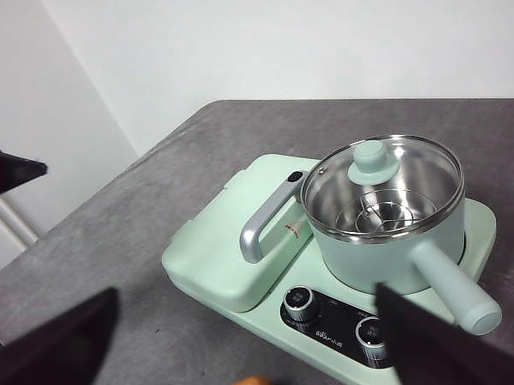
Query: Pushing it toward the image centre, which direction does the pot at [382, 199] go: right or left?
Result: Left.
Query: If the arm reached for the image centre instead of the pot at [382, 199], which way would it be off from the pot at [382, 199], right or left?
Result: Left.
